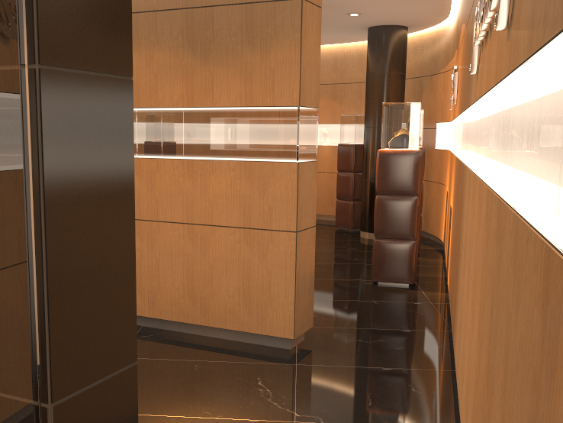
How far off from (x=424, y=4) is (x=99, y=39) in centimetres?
775

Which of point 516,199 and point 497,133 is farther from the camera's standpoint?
point 497,133

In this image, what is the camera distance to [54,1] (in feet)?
5.53

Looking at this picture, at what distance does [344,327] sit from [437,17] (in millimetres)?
5796

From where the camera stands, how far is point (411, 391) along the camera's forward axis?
14.6 feet

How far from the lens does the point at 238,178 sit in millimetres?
5202

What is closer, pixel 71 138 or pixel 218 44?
pixel 71 138

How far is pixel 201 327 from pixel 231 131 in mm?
1630

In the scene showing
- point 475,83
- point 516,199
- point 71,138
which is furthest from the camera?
point 475,83

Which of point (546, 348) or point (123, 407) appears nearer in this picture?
point (546, 348)

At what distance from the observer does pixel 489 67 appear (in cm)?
313

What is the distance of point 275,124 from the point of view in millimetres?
5045

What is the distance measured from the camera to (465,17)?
253 inches

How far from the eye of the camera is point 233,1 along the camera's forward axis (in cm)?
508

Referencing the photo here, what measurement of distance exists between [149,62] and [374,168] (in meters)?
6.03

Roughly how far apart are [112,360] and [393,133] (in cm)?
585

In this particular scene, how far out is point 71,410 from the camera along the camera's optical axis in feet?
5.96

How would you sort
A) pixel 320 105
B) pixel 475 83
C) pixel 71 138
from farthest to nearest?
pixel 320 105
pixel 475 83
pixel 71 138

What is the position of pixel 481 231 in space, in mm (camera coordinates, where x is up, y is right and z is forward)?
(-90, 872, 3016)

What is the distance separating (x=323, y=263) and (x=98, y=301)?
7001 millimetres

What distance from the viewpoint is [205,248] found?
17.6 feet

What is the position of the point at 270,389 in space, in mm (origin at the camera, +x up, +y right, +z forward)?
(-1165, -73, 4399)

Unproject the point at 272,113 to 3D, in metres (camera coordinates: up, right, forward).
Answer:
(0.72, -0.07, 5.05)
